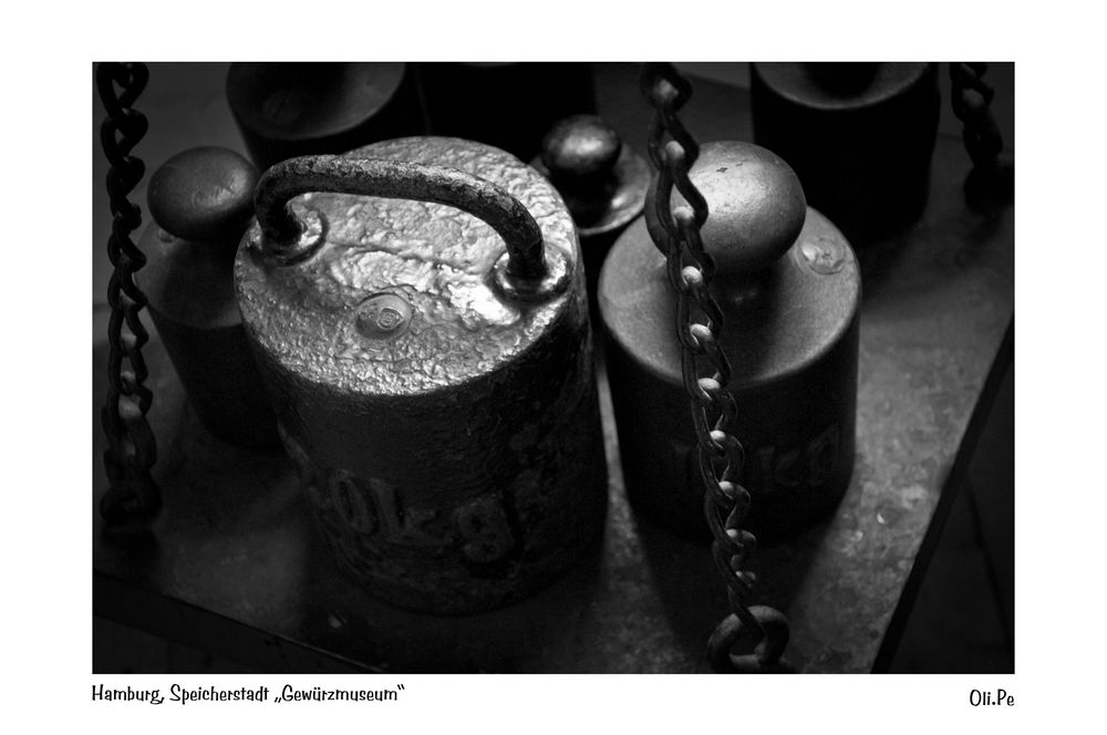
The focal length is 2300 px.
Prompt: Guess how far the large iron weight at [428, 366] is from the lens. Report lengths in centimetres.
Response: 95.0 centimeters

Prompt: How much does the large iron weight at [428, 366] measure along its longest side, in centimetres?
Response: 20.4 centimeters

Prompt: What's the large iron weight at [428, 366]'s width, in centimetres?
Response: 13.8 centimeters

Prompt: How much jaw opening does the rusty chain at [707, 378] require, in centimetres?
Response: 1.8 centimeters

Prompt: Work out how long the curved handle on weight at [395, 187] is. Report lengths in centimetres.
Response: 11.6 centimeters

